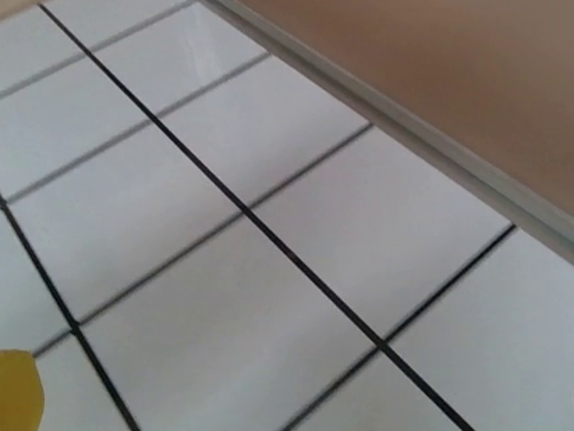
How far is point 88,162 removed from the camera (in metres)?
0.33

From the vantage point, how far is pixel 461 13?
0.30 meters

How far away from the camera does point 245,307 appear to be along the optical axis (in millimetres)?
260

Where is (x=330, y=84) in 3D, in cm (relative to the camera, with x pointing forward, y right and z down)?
(40.6, 3.3, -9.8)

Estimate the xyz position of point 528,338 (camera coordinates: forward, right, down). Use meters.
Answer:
(0.236, 0.103, 0.052)

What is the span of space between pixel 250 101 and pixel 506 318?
19.8 cm

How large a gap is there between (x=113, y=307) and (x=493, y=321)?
0.574 feet

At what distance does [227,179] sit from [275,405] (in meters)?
0.13

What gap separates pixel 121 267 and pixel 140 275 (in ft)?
0.04

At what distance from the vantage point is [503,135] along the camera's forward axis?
0.32 metres

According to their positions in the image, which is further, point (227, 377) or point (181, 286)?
point (181, 286)

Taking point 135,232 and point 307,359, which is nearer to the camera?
point 307,359

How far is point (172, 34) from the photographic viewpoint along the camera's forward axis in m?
0.40

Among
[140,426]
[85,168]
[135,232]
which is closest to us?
[140,426]

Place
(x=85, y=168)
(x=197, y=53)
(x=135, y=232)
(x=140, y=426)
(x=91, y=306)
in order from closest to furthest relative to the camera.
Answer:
(x=140, y=426) → (x=91, y=306) → (x=135, y=232) → (x=85, y=168) → (x=197, y=53)

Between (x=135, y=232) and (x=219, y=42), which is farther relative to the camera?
(x=219, y=42)

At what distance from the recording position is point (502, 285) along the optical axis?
0.829ft

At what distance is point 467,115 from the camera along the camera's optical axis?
0.33m

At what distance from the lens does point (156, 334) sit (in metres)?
0.26

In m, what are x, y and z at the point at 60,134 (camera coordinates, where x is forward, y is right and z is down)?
(0.346, -0.143, -0.051)

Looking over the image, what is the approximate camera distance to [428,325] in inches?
9.65

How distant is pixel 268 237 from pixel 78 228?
0.341ft

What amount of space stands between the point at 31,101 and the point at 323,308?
0.827 ft
